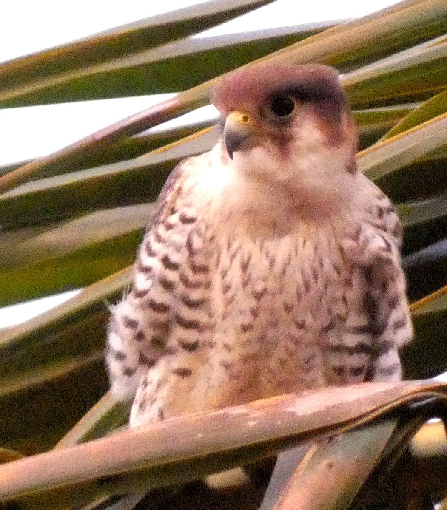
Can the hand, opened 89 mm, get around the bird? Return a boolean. False
